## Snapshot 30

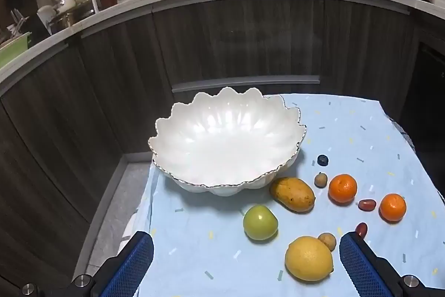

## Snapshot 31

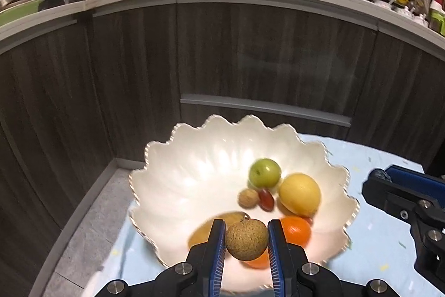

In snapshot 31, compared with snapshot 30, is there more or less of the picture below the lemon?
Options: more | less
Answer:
more
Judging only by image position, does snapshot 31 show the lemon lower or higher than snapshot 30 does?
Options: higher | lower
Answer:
higher
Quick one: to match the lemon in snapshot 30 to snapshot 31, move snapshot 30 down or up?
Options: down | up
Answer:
up
